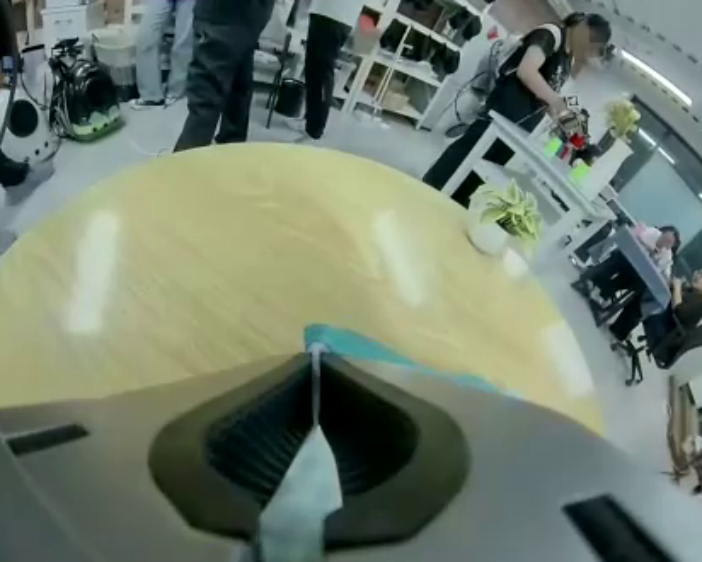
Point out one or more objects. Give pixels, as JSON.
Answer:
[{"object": "pouch", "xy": [362, 349]}]

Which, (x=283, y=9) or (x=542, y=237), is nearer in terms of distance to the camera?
(x=542, y=237)

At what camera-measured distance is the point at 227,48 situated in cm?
59.7

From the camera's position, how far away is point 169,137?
3.714 feet

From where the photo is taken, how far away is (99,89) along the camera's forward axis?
2.296 ft

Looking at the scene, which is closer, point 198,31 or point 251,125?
point 198,31

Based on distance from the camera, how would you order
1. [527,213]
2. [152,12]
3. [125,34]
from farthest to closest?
[125,34] > [152,12] > [527,213]

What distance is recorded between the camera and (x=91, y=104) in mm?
704

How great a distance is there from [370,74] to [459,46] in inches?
39.13

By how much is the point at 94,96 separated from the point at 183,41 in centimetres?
68.9

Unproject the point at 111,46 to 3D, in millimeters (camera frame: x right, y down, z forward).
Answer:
(-1410, -1330, 726)

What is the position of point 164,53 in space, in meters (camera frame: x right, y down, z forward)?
(-1.336, -1.604, 1.106)

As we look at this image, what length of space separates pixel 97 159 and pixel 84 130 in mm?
178

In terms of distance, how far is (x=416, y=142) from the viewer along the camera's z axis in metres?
2.454

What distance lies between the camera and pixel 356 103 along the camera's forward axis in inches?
86.76

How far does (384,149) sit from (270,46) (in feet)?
4.148

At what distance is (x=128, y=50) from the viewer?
0.808 meters

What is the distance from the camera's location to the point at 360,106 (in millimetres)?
2229
